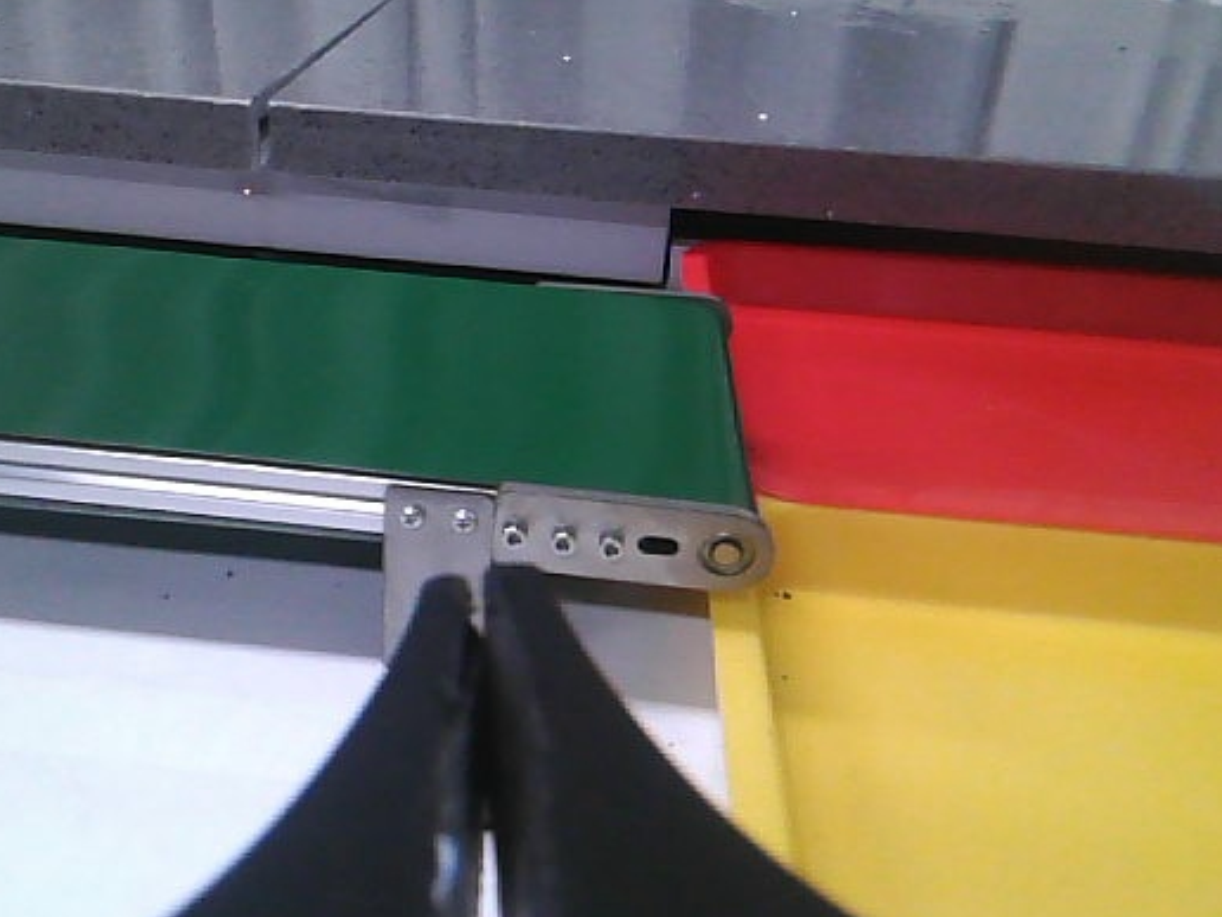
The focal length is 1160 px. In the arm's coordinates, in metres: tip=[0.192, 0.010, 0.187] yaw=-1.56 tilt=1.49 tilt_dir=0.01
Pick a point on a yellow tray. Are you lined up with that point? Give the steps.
Yellow tray: pixel (981, 716)
Going straight down, the gripper lands: below the image
Gap right in the image: about 0.152 m
Gap up in the image: about 0.185 m
Image right, in the arm's axes = (cos(yaw), sin(yaw)) = (cos(-1.56), sin(-1.56)) = (0.011, -1.000)
Image up, in the arm's axes = (-sin(yaw), cos(yaw)) = (1.000, 0.011)
Move = gap right * image right + gap up * image up = 0.152 * (0.011, -1.000) + 0.185 * (1.000, 0.011) = (0.187, -0.150) m
Target = tip + move = (0.192, 0.010) + (0.187, -0.150) = (0.379, -0.140) m
Distance to move = sqrt(0.187^2 + (-0.150)^2) = 0.240 m
Lined up (within 0.02 m)? 0.240 >= 0.02, so no
